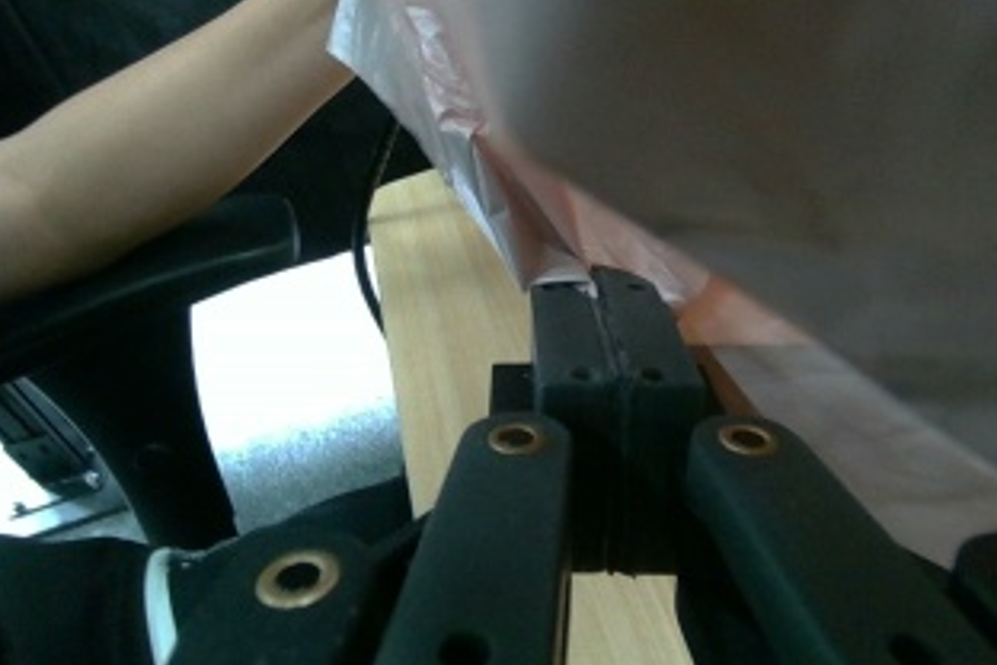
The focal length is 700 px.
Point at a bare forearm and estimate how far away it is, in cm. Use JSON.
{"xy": [132, 155], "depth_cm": 36.5}
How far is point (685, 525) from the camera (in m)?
0.078
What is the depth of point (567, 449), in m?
0.071
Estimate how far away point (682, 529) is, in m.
0.079
